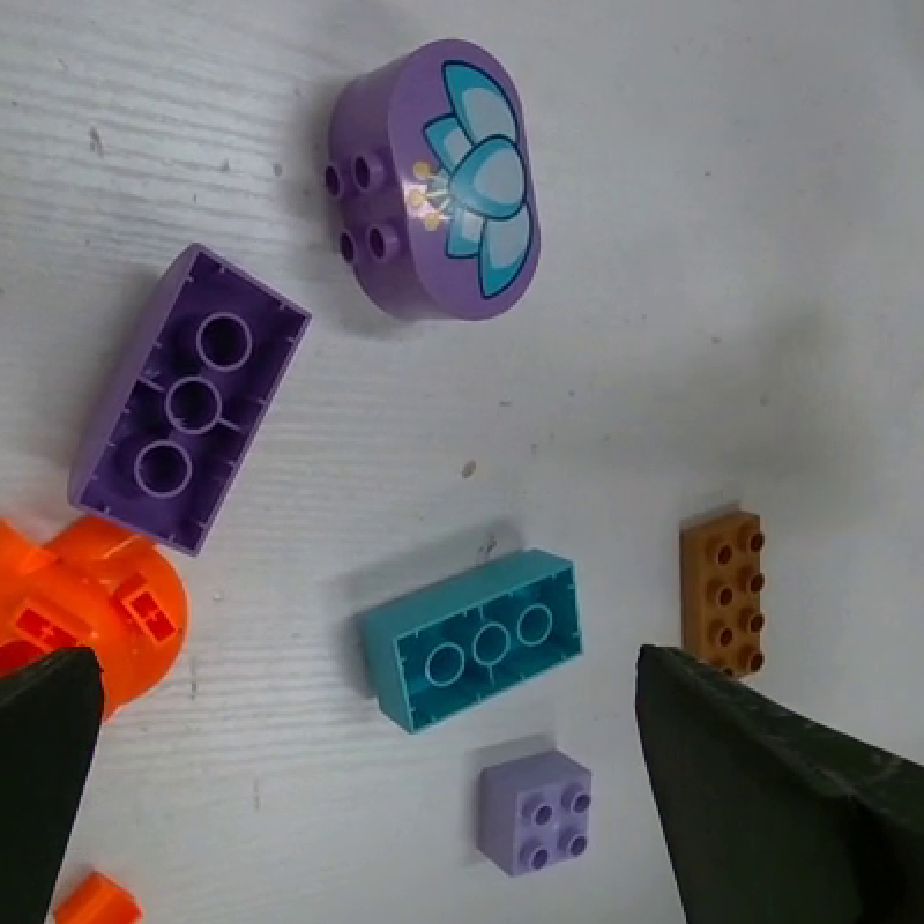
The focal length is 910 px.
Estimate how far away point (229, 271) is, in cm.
20.0
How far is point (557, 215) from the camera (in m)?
0.27
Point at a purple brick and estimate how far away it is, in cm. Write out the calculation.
Pixel: (176, 416)
Edge pixels: (126, 525), (246, 272)
Apparent size = √((246 − 126)² + (525 − 272)²) = 280 px
Actual size ≈ 6.3 cm
Depth = focal length × actual size / apparent size = 910 × 6.3 / 280 = 20.5 cm
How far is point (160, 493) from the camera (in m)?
0.21
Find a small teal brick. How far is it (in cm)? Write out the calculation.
Pixel: (449, 645)
Edge pixels: (372, 679), (575, 598)
Apparent size = √((575 − 372)² + (679 − 598)²) = 219 px
Actual size ≈ 6.6 cm
Depth = focal length × actual size / apparent size = 910 × 6.6 / 219 = 27.4 cm
